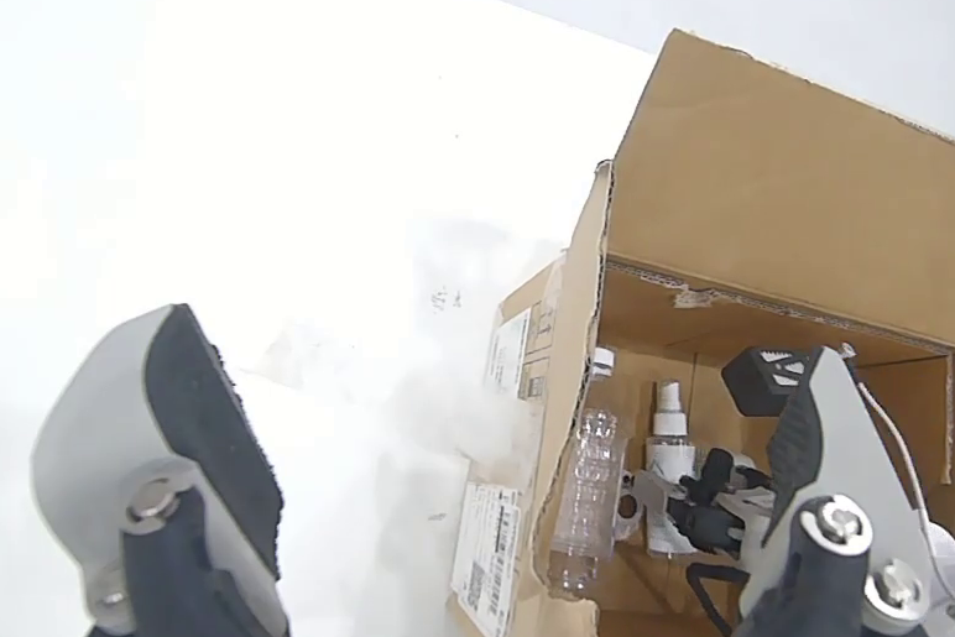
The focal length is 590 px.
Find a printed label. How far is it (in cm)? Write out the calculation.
Location: (490, 520)
Edges: (477, 626), (496, 486)
Apparent size = sqrt((496 - 477)^2 + (626 - 486)^2) = 141 px
Physical size: about 8.3 cm
Depth = focal length * physical size / apparent size = 590 * 8.3 / 141 = 34.7 cm
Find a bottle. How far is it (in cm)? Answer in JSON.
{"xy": [584, 533], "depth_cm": 42.0}
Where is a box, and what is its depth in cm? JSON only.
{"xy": [760, 207], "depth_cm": 32.6}
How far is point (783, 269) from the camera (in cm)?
35.5
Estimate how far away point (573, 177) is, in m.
0.52
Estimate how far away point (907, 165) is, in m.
0.32
